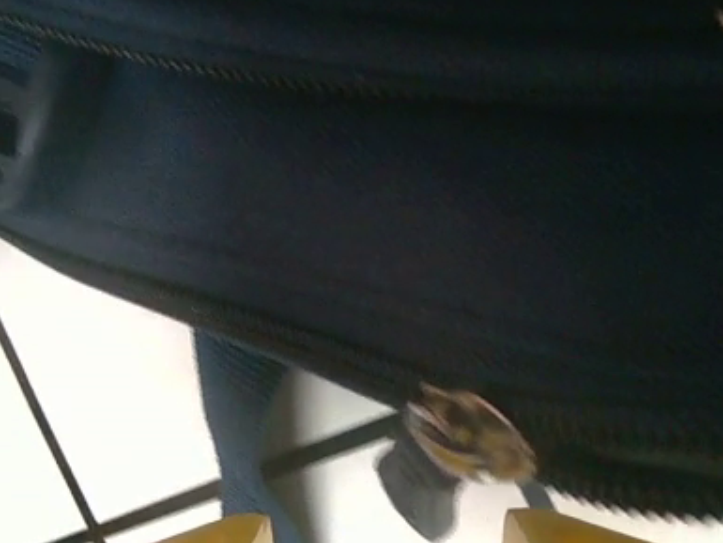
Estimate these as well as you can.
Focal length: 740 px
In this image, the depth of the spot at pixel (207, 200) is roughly 0.095 m.
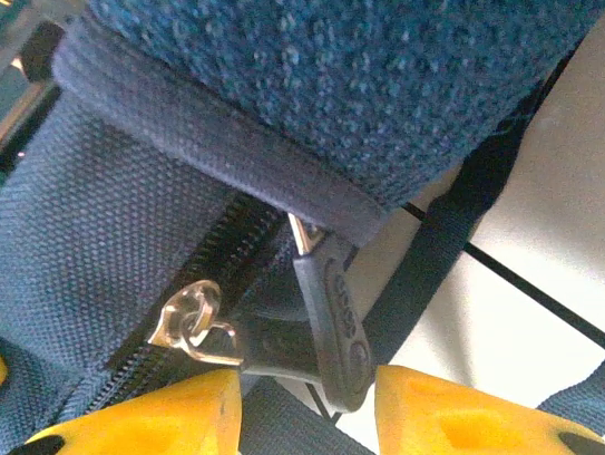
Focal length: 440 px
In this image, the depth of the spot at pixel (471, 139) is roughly 0.062 m.
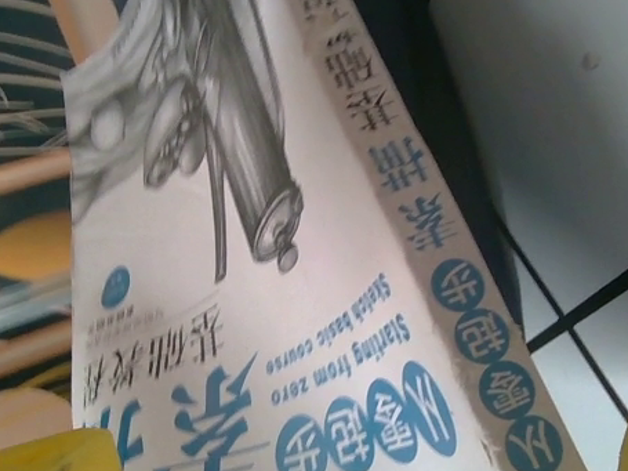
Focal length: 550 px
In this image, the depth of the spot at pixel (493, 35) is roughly 0.141 m.
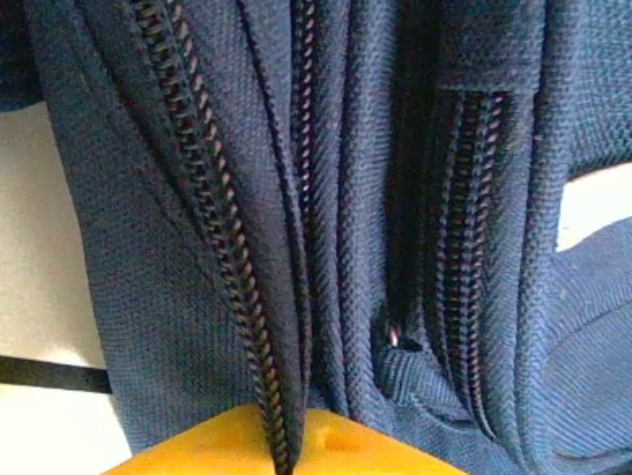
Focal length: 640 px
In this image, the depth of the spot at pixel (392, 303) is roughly 0.106 m.
